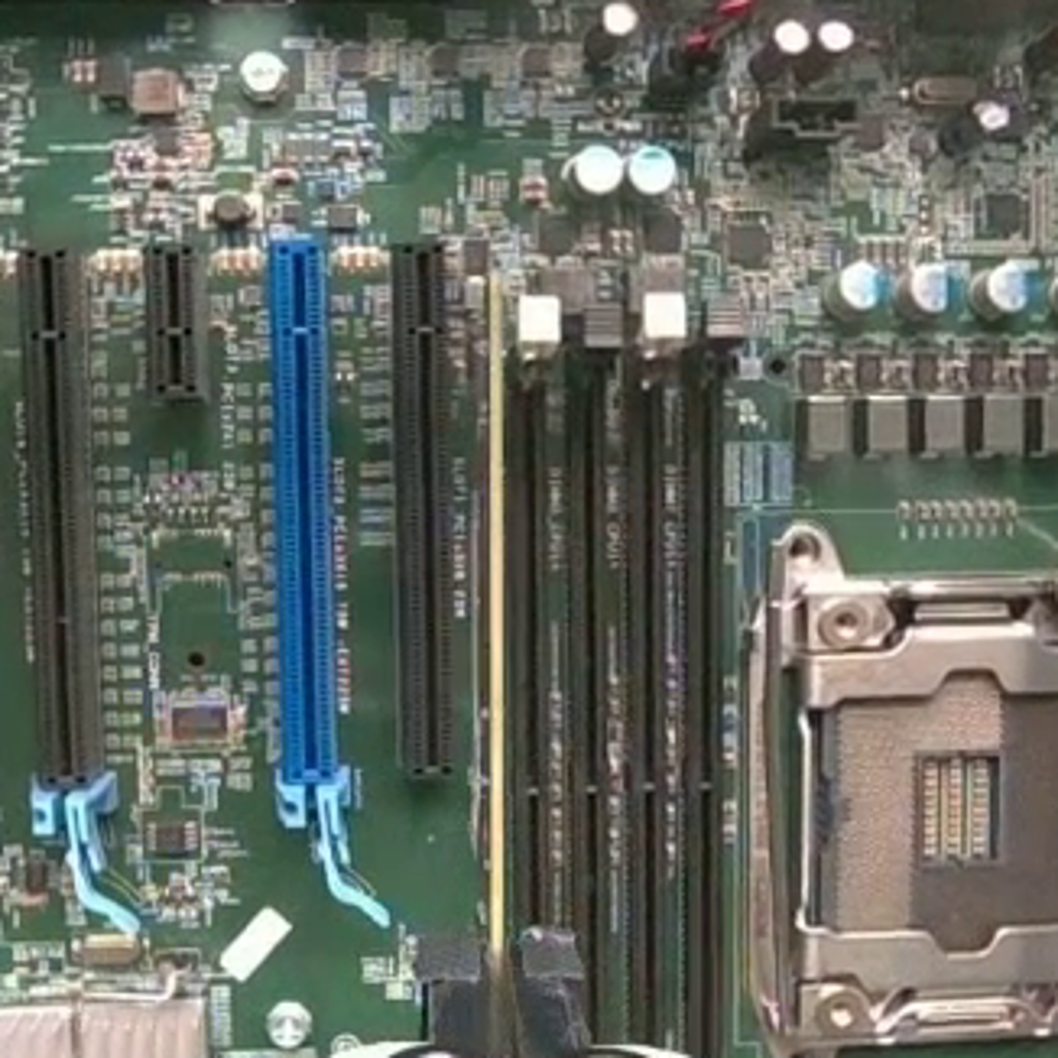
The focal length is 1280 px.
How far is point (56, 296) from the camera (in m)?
0.207
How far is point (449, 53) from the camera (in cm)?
21.7
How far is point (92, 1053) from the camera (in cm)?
21.6
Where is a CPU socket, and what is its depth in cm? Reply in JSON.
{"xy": [952, 812], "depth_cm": 22.9}
